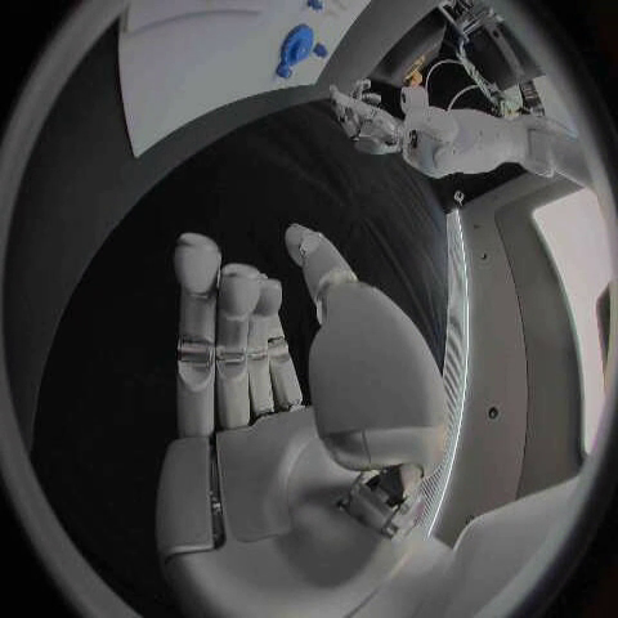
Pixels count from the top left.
Report the depth value at the point at (x=343, y=152).
Answer:
1.014 metres.
For this image, determine the depth of the point at (x=276, y=168).
Answer:
0.736 metres.
How far away from the viewer does the point at (x=383, y=254) sit?
Answer:
1.033 metres.
If I'm looking through this camera, how far away is the point at (x=291, y=202)?
Answer:
0.755 metres.
Give me the depth of the point at (x=388, y=170).
Answer:
1.300 metres.
